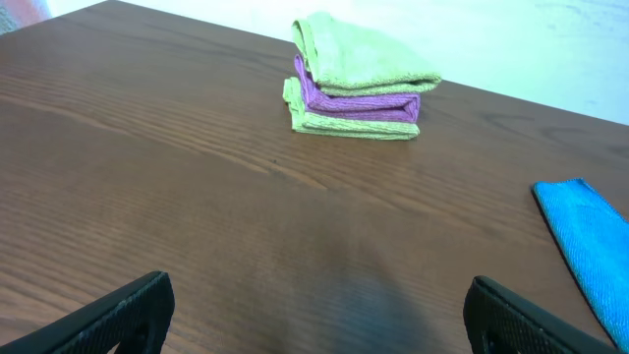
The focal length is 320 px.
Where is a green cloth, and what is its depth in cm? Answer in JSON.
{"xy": [361, 64], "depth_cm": 35.1}
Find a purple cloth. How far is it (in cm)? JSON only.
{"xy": [394, 107], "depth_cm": 37.7}
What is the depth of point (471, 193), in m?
0.35
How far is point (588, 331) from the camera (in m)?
0.25
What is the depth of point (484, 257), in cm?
29.2
